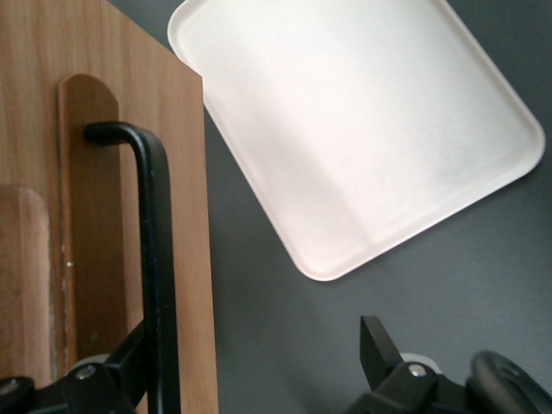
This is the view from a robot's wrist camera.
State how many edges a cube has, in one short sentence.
A cube has twelve edges.
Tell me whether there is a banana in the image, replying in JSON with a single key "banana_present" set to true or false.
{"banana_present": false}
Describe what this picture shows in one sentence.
A white tray with rounded corners lies on a dark grey surface beside a wooden panel with a black handle, with black gripper parts at the bottom edge.
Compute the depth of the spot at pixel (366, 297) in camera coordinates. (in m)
0.366 m
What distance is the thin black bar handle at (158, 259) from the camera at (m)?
0.124 m
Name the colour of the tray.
white
